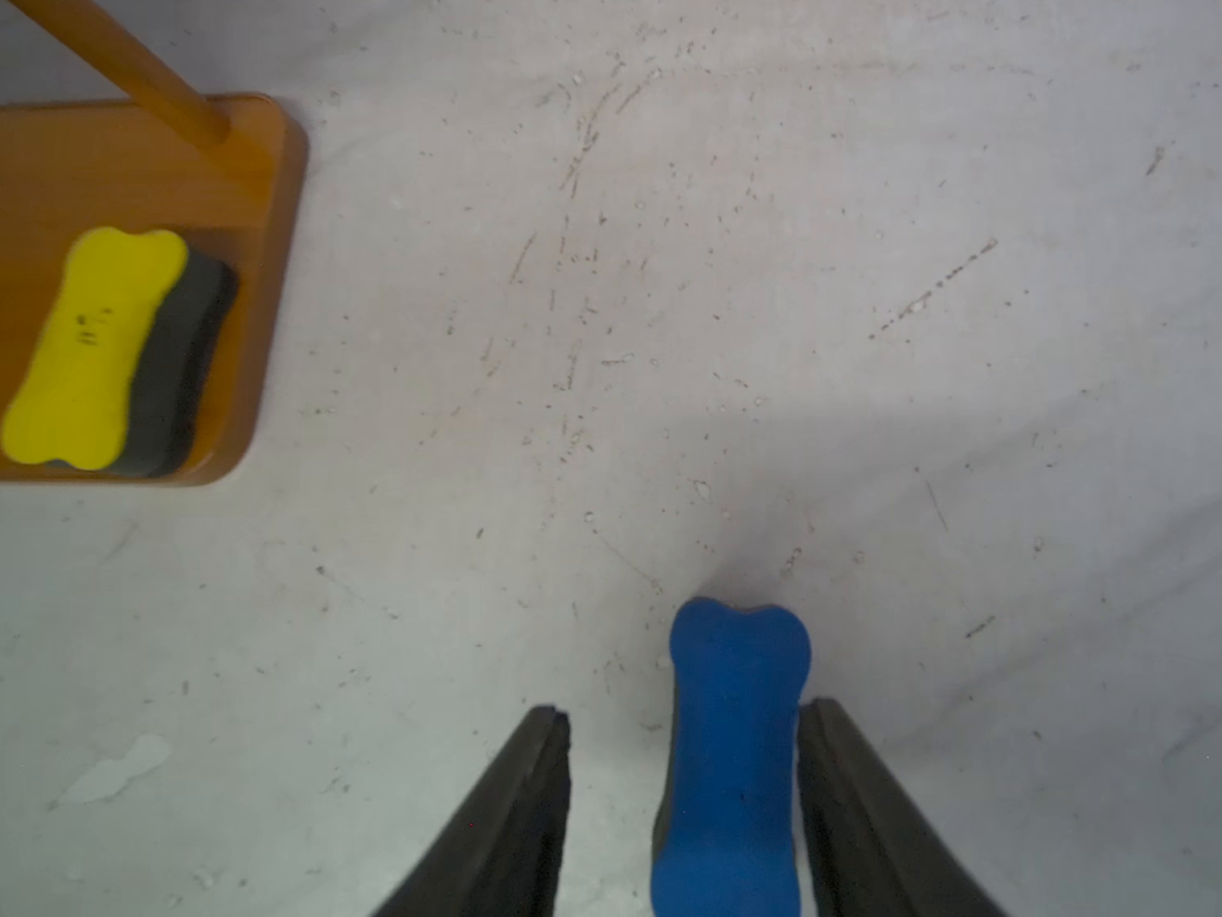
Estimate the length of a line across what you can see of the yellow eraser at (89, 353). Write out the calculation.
Actual span ≈ 6.6 cm
Opposite edges: (54, 460), (130, 235)
Apparent span = √((130 − 54)² + (460 − 235)²) = 237 px
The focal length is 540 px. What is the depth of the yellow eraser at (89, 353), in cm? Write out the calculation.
Depth = focal length × actual span ÷ apparent span = 540 × 6.6 ÷ 237 = 15.0 cm
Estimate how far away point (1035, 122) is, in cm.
19.2
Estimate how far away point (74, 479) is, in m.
0.178
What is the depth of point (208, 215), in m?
0.192
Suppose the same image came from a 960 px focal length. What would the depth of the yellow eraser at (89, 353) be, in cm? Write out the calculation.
Depth = focal length × actual span ÷ apparent span = 960 × 6.6 ÷ 237 = 26.7 cm
